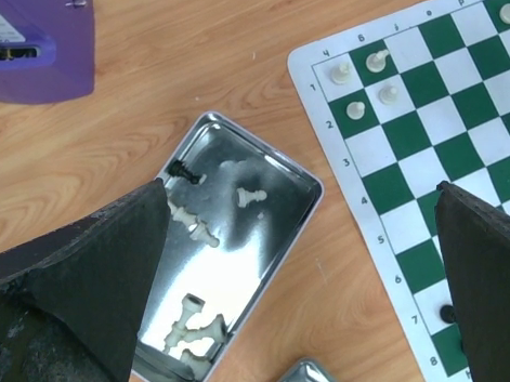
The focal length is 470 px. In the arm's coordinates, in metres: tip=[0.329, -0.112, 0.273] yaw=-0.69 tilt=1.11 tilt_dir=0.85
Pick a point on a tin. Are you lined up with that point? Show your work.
Tin: at (272, 247)
Where the gripper would land if lowered straight down: (280, 223)
Gap right in the image ≈ -0.007 m
Gap up in the image ≈ -0.020 m
Image right, in the arm's axes = (cos(yaw), sin(yaw)) = (cos(-0.69), sin(-0.69)) = (0.771, -0.637)
Image up, in the arm's axes = (-sin(yaw), cos(yaw)) = (0.637, 0.771)
Move = gap right · image right + gap up · image up = -0.007 · (0.771, -0.637) + (-0.020) · (0.637, 0.771) = (-0.018, -0.011) m
Goal = tip + move = (0.329, -0.112) + (-0.018, -0.011) = (0.311, -0.123) m
Distance to move = √((-0.018)² + (-0.011)²) = 0.021 m
Lined up (within 0.02 m)? 0.021 ≥ 0.02, so no
